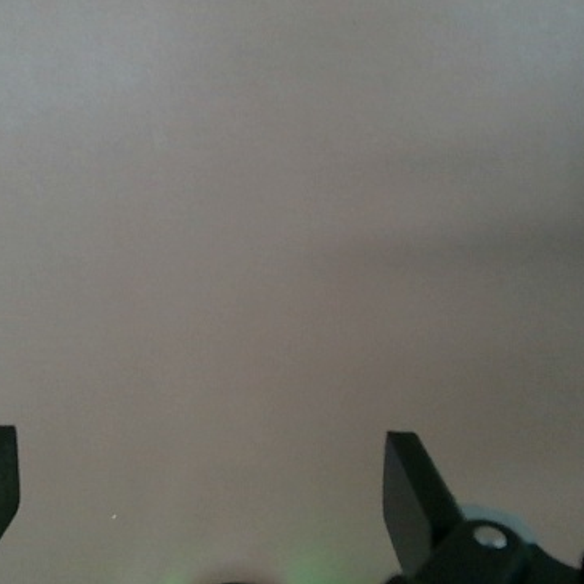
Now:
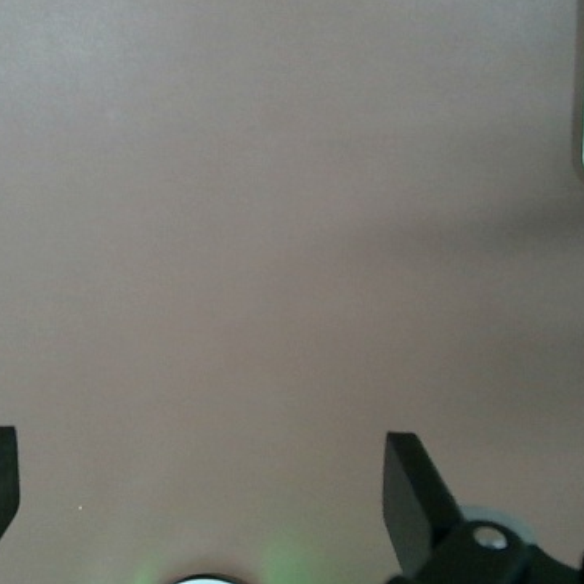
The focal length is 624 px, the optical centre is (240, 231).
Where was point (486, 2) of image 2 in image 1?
[510, 37]
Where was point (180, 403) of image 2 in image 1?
[214, 414]
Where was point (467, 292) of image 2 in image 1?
[490, 309]
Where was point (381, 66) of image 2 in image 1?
[411, 95]
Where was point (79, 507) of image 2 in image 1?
[113, 516]
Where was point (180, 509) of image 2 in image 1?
[211, 518]
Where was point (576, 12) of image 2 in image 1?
out of view
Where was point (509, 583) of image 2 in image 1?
on the gripper
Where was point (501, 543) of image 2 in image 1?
on the gripper
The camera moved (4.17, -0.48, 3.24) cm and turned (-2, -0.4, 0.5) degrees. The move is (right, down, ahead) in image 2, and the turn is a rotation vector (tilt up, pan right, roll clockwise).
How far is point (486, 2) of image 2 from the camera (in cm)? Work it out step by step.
Match in image 1: (510, 37)
Lens distortion: small
Corrected for the turn = (510, 37) rotated by (2, 0.4, -0.5) degrees = (517, 10)
Parallax in x = 517 - 486 = 31 px
Pixels from centre = 517 - 240 = 277 px
Depth = (focal length * move right - pixels from centre * move ahead) / parallax = (624 * 4.17 - 277 * 3.24) / 31 = (2602.08 - 897.48) / 31 = 1704.6 / 31 = 55.0 cm
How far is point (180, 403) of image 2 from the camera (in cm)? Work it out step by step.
Match in image 1: (214, 414)
Lens distortion: small
Corrected for the turn = (214, 414) rotated by (2, 0.4, -0.5) degrees = (220, 391)
Parallax in x = 220 - 180 = 40 px
Pixels from centre = 220 - 240 = -20 px
Depth = (focal length * move right - pixels from centre * move ahead) / parallax = (624 * 4.17 - (-20) * 3.24) / 40 = (2602.08 - (-64.8)) / 40 = 2666.88 / 40 = 66.7 cm
